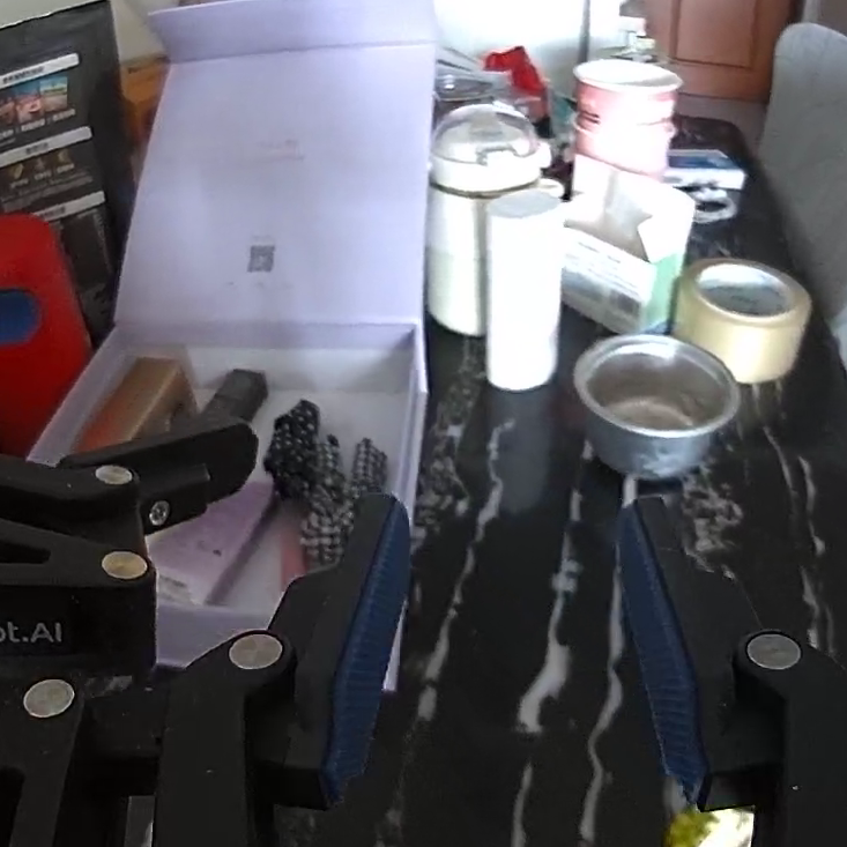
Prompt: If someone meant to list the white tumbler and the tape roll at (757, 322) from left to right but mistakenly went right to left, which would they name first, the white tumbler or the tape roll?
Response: The tape roll.

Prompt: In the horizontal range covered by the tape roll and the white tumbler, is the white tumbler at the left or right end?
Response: Left.

